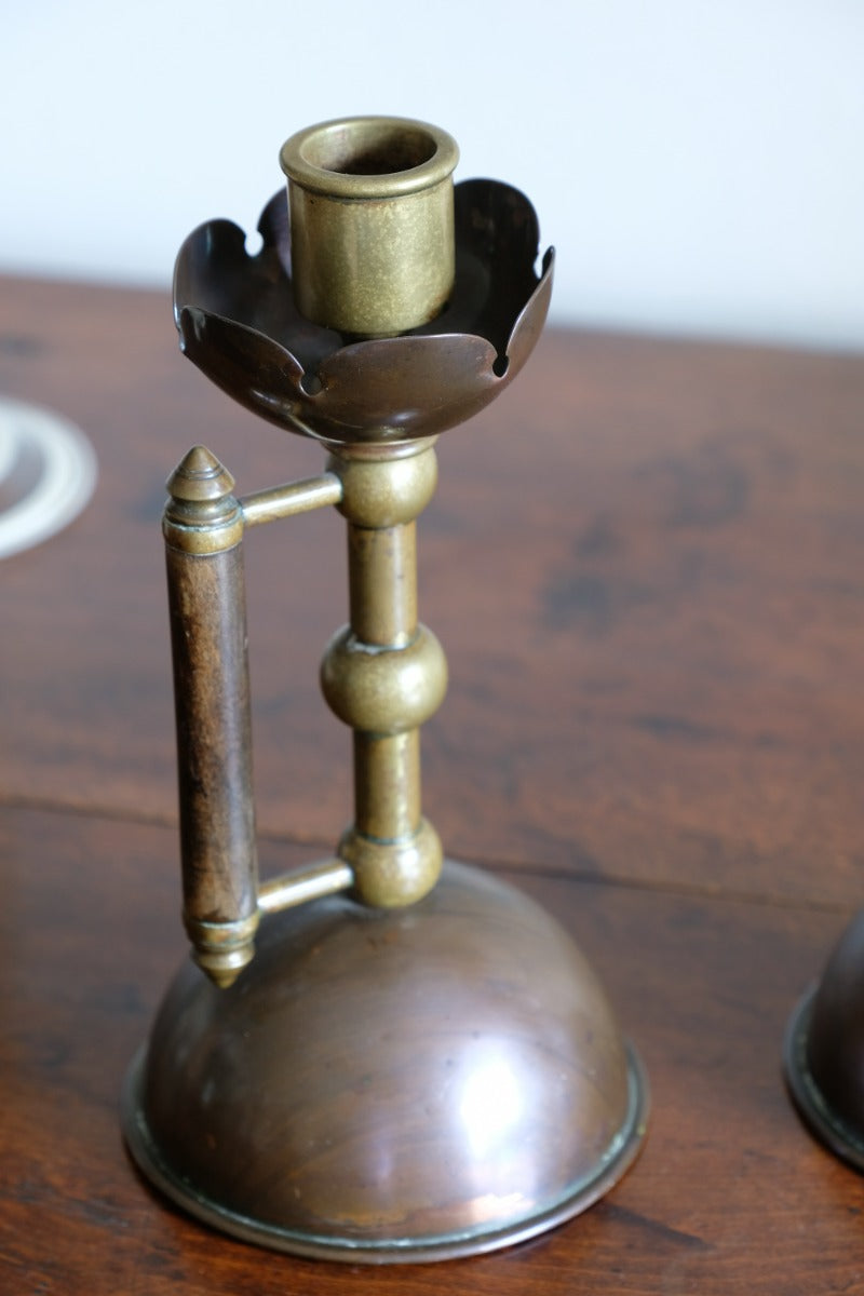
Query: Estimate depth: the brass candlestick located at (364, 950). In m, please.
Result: 0.526 m
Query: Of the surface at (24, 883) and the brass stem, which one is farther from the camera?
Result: the surface at (24, 883)
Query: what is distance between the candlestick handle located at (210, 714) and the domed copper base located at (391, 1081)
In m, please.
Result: 0.084 m
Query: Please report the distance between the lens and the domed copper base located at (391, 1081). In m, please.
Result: 0.515 m
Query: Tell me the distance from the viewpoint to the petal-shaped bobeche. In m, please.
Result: 0.463 m
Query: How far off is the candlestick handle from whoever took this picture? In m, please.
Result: 0.502 m
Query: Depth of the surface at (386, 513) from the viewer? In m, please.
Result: 0.502 m
